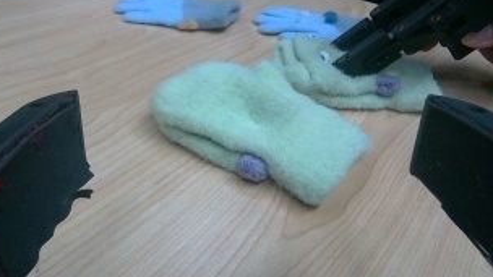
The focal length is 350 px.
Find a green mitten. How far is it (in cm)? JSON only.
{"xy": [229, 107], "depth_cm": 19.5}
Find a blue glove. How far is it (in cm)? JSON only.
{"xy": [185, 12], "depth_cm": 35.0}
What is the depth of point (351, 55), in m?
0.239
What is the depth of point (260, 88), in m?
0.205
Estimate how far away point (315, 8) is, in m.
0.415
